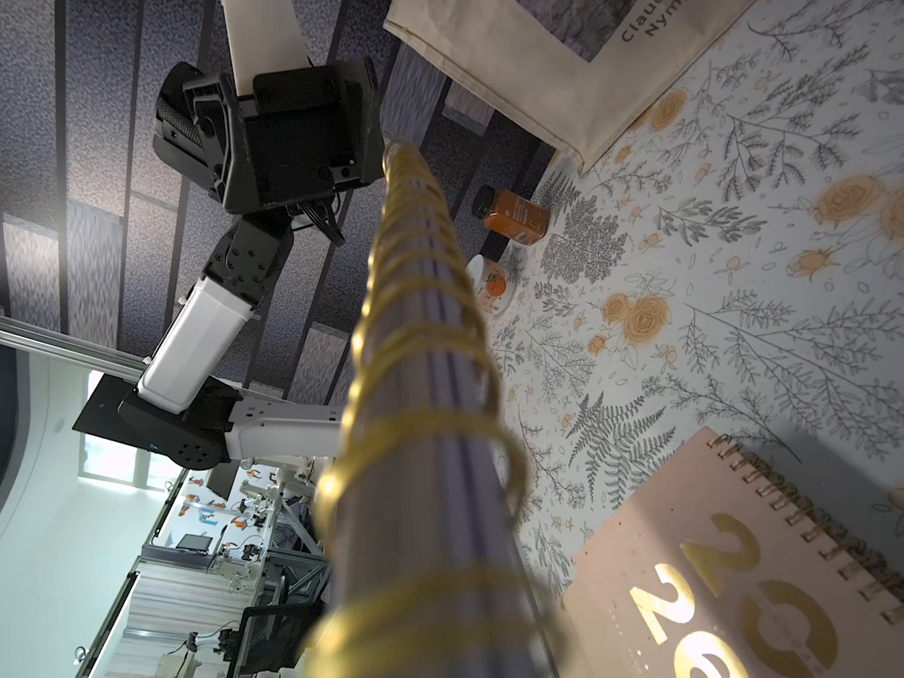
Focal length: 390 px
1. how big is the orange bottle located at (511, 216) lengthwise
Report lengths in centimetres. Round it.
12 centimetres
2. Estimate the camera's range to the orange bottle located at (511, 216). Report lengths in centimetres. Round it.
54 centimetres
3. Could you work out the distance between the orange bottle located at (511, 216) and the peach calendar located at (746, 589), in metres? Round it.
0.45 metres
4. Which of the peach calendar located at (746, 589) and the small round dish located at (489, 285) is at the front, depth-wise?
the peach calendar
